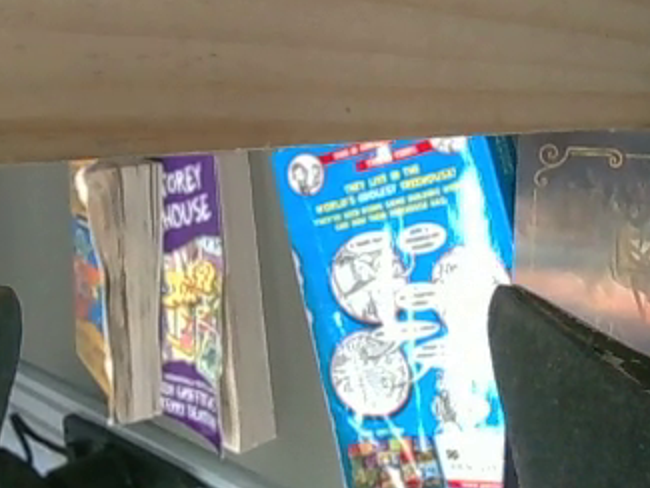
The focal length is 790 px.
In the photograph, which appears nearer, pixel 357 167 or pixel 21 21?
pixel 21 21

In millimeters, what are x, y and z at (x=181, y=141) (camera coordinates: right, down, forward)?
(-28, -20, 149)

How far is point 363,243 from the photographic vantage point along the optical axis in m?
0.415

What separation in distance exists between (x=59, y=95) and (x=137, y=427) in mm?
576

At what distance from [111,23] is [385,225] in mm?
280

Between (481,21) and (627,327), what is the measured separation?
16.3 centimetres

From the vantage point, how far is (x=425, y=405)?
0.411 m

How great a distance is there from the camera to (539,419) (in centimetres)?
12.6

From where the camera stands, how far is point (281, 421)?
531 millimetres

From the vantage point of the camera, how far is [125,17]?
5.40 inches

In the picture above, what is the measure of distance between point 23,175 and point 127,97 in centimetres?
65.1

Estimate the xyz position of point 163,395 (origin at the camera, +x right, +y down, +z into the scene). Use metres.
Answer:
(-0.122, 0.112, 0.588)

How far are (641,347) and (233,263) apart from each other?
262mm

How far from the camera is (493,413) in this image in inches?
15.15

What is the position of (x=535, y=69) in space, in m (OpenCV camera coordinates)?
(0.062, -0.052, 0.232)

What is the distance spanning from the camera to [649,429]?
3.62 inches

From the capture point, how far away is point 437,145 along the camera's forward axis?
376 mm

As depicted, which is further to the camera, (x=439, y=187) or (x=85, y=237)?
(x=85, y=237)

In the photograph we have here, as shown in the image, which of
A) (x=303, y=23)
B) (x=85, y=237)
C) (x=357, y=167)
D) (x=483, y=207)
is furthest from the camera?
(x=85, y=237)

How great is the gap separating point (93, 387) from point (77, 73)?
2.052 feet

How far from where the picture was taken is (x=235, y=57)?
156mm

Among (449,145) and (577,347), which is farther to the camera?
(449,145)

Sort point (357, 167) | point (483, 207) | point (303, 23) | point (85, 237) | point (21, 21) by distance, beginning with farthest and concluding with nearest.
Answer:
point (85, 237)
point (357, 167)
point (483, 207)
point (303, 23)
point (21, 21)
